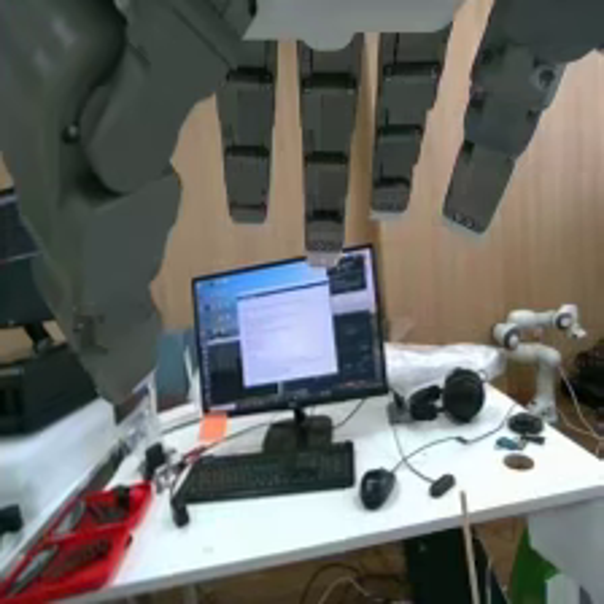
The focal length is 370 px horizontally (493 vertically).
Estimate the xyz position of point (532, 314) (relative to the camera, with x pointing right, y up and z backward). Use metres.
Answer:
(1.528, -0.067, -2.476)

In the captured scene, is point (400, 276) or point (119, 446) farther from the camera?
point (400, 276)

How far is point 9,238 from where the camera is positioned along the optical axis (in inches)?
44.71

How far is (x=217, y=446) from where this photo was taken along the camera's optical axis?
1.12 m

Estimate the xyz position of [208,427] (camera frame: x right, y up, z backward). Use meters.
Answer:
(-0.279, -0.274, -1.062)

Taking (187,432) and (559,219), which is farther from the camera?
(559,219)

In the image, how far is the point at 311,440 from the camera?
103.2 cm

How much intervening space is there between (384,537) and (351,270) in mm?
534

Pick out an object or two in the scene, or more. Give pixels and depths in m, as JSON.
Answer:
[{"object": "white desk", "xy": [249, 540], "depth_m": 0.738}, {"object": "monitor screen", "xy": [287, 338], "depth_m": 1.070}]

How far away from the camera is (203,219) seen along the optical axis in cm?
275.7

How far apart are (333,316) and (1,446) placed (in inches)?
36.67

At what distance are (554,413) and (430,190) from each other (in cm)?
141.3

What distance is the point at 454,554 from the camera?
1.02 meters

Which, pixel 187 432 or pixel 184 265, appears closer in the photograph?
pixel 187 432

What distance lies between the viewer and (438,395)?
1104mm

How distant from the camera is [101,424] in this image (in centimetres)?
122.7

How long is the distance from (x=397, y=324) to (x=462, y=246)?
2.662 feet

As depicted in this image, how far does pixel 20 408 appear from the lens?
1000 mm
